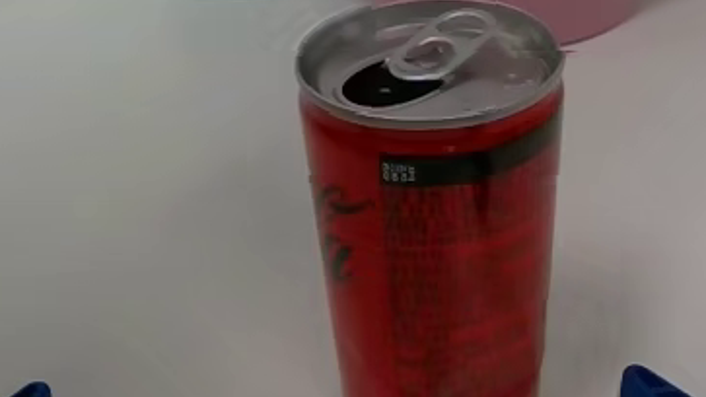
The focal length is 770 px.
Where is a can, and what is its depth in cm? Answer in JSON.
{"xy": [432, 164], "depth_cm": 13.4}
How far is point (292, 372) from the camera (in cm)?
22.0
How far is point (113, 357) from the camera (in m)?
0.232
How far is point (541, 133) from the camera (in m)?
0.139
